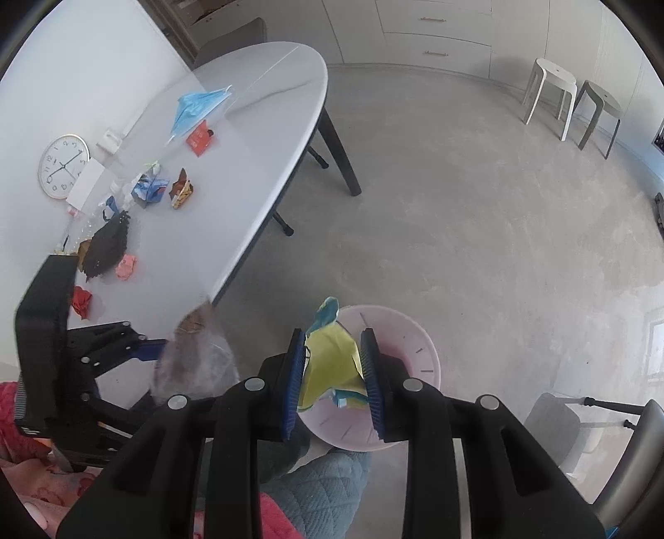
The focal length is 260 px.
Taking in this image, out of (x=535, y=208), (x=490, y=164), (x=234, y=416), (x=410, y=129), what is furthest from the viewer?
(x=410, y=129)

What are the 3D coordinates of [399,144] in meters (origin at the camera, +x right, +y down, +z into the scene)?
(0.368, -0.688, 1.205)

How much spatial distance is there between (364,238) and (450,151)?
2.214 ft

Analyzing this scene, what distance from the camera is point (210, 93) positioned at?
0.419 m

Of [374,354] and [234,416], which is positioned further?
[374,354]

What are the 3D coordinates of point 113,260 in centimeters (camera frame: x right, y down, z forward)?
(-37.3, -2.2, 32.2)

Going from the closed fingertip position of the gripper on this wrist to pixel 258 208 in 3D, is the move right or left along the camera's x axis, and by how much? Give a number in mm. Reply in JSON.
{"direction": "left", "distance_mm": 81}

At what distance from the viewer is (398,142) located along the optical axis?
3.974ft

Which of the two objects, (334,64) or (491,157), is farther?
(334,64)

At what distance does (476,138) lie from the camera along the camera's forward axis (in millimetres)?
1102

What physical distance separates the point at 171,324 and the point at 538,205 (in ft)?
4.597

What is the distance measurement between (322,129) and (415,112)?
0.876 meters

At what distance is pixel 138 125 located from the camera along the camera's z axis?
0.659 m

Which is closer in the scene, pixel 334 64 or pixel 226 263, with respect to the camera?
pixel 226 263

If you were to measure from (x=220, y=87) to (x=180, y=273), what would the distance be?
525 millimetres

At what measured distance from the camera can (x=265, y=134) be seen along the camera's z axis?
0.323 metres

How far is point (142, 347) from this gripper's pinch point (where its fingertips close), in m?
0.179

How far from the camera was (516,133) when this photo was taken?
1.045 meters

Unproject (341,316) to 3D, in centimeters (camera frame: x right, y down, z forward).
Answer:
(2.0, 7.6, 45.0)

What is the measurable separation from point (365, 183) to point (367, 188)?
0.119 feet

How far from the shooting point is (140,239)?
33.5cm

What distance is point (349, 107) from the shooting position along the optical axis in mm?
1418

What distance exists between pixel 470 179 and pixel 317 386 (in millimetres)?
1248

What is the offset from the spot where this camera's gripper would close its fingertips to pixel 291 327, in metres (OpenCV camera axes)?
(-0.159, 0.184, 0.891)

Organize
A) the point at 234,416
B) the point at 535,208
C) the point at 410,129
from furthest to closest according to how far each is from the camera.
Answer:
the point at 410,129 → the point at 535,208 → the point at 234,416

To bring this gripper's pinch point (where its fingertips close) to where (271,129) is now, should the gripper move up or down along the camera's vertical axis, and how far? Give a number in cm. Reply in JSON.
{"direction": "up", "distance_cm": 24.5}

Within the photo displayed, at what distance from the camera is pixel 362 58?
1531mm
